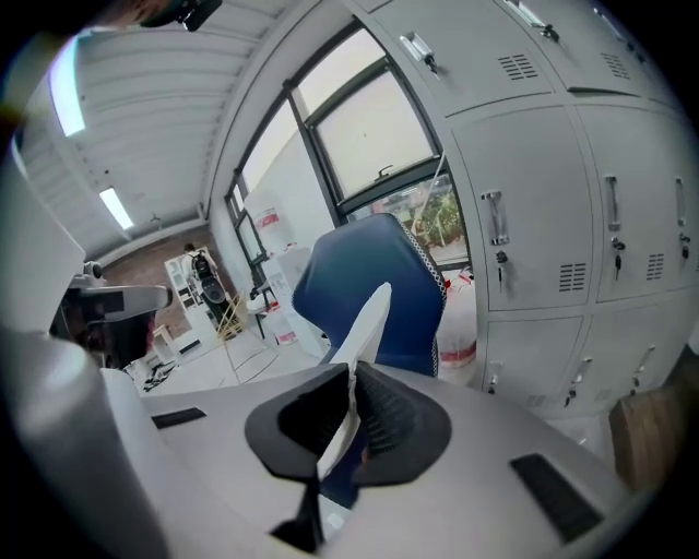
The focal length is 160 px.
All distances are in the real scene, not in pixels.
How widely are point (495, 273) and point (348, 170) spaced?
4.419ft

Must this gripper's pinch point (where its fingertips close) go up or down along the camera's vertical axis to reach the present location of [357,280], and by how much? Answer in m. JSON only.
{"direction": "up", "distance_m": 0.051}

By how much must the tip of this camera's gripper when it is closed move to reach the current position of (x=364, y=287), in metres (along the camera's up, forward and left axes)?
(0.030, 0.339, -0.040)

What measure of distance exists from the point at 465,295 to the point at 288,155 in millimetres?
2088

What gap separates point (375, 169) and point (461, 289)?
1059mm

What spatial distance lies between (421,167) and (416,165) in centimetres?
3.3

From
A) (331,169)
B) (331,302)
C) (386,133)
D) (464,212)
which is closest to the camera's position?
(464,212)

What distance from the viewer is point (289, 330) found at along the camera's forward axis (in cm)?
139.5

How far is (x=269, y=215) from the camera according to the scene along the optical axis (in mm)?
1083

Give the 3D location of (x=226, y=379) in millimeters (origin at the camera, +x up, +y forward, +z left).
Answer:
(-1129, 1426, 1412)

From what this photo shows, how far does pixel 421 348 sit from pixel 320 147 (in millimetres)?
1706

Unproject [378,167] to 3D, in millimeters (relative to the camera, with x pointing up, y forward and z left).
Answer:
(845, 1104, -199)

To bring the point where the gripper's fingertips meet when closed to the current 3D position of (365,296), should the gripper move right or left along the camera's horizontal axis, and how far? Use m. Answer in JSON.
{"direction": "right", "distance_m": 0.043}

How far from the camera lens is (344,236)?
489 mm

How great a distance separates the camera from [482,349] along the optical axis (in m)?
0.401

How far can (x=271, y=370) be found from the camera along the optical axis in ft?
4.546

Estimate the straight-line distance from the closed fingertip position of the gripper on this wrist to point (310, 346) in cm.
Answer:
133.6

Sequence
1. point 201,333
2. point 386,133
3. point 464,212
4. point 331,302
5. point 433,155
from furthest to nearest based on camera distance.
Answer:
point 201,333
point 386,133
point 433,155
point 331,302
point 464,212

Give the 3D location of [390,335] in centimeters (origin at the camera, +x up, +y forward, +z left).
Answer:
(-15.9, 44.6, -10.8)

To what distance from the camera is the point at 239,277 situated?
326.4cm

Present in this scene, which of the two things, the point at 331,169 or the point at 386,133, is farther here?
the point at 331,169

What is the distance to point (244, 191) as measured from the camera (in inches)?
94.74

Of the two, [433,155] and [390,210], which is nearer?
[433,155]

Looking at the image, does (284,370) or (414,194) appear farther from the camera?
(284,370)

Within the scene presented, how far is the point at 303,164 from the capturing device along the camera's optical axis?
146.9 cm

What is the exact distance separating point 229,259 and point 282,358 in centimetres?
295.6

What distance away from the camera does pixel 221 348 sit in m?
2.246
